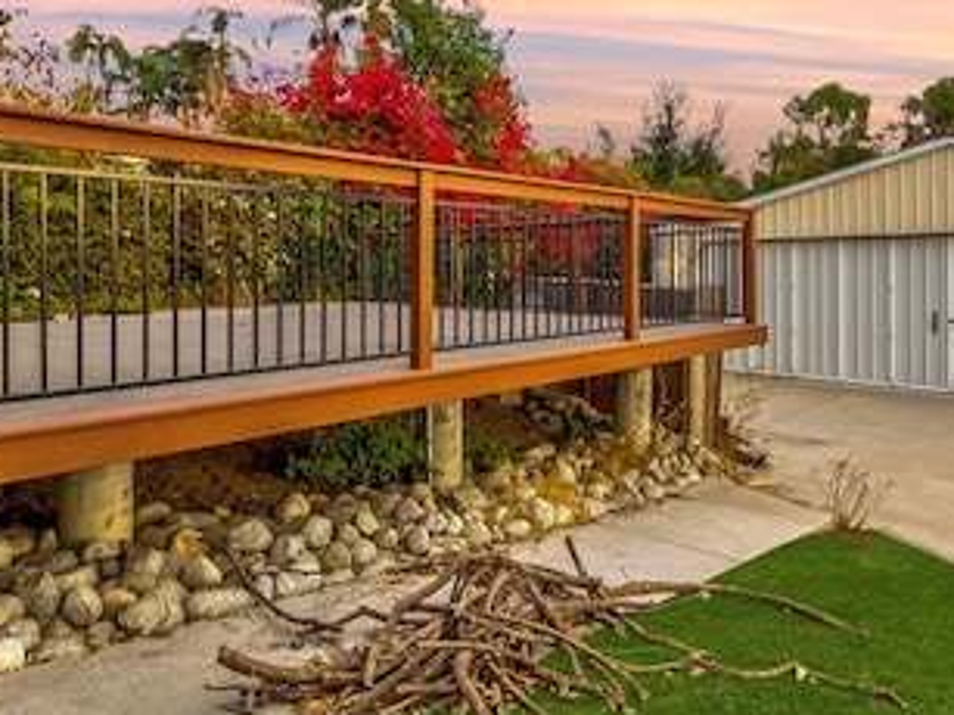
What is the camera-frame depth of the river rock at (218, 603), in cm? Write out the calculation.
Edge pixels: (184, 607), (251, 598)
Actual size across the view ≈ 27.9 cm
Size in pixels = √((251 - 184)² + (607 - 598)²) = 68 px
Focal length ≈ 800 px
Distance = focal length · actual size / size in pixels = 800 · 27.9 / 68 = 328.2 cm
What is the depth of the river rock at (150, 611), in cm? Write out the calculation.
Edge pixels: (119, 627), (184, 593)
Actual size across the view ≈ 28.8 cm
Size in pixels = √((184 - 119)² + (627 - 593)²) = 73 px
Distance = focal length · actual size / size in pixels = 800 · 28.8 / 73 = 315.6 cm
